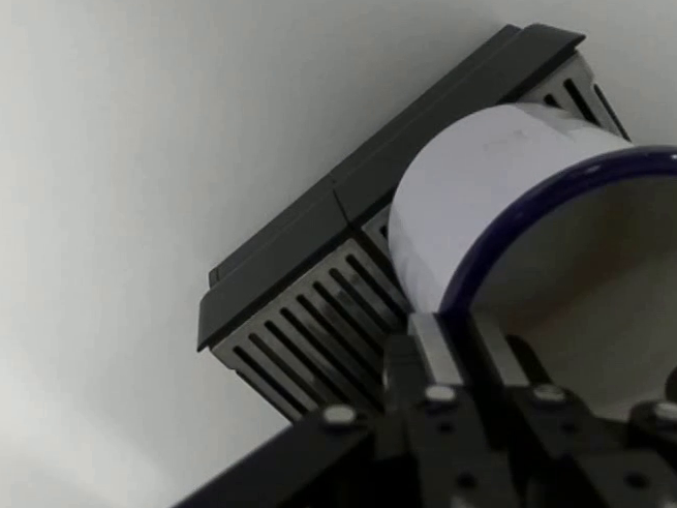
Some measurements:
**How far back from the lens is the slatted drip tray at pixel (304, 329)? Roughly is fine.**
The slatted drip tray at pixel (304, 329) sits 25 centimeters from the camera.

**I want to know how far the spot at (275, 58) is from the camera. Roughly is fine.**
Relative to the camera, the spot at (275, 58) sits at a depth of 29 centimeters.

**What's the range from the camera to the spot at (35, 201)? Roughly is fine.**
The spot at (35, 201) has a depth from the camera of 30 centimeters.

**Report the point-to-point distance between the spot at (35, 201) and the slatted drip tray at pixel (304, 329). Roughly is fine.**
distance from the spot at (35, 201) to the slatted drip tray at pixel (304, 329) is roughly 13 centimeters

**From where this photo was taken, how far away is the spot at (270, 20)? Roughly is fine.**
The depth of the spot at (270, 20) is 28 centimeters.

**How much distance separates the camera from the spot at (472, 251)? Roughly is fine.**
The distance between the lens and the spot at (472, 251) is 16 centimeters.

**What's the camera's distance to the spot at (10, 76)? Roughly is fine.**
By my estimate, the spot at (10, 76) is 28 centimeters from the camera.

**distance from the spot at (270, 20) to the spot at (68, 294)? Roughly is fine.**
The 3D distance between the spot at (270, 20) and the spot at (68, 294) comes to 15 centimeters.

